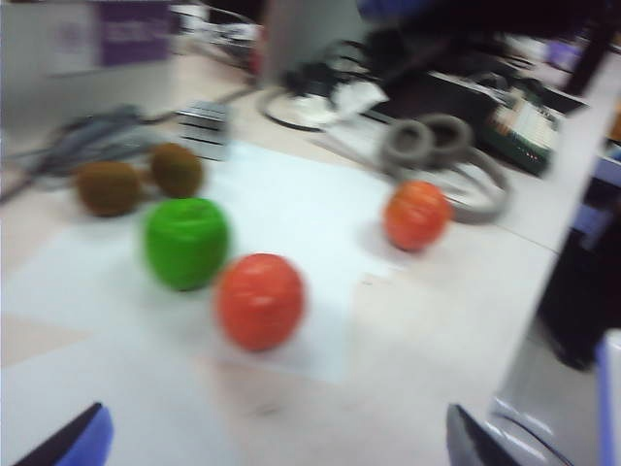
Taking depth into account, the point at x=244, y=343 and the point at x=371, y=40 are 93.0cm apart.
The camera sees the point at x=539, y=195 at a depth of 68.6cm.
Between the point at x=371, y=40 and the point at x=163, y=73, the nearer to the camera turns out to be the point at x=163, y=73.
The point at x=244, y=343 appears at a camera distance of 33.8cm.
